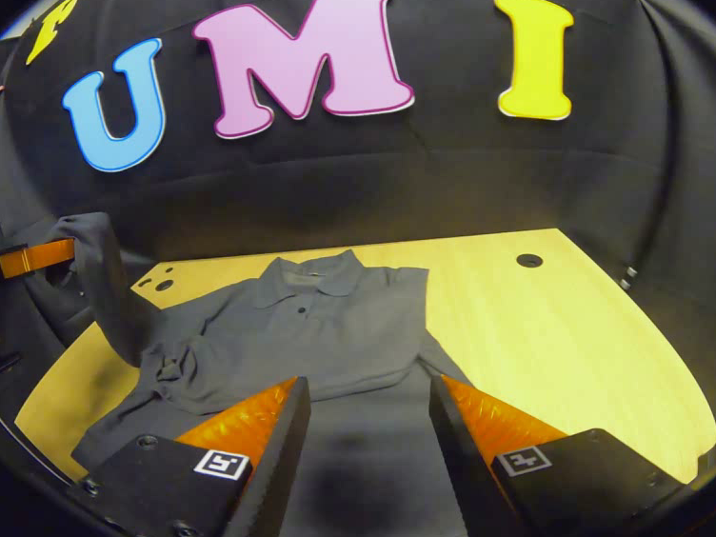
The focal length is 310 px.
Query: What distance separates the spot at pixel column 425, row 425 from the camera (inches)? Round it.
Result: Close to 11 inches.
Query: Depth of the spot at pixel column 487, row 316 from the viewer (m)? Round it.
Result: It's roughly 0.42 metres from the lens.
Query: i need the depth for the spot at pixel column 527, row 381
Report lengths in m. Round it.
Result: Its depth is about 0.29 metres.
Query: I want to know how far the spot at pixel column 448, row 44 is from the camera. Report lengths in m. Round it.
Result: It's roughly 0.34 metres from the lens.
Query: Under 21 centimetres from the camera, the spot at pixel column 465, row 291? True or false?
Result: False
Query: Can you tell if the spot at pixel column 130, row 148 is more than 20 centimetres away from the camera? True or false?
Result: True
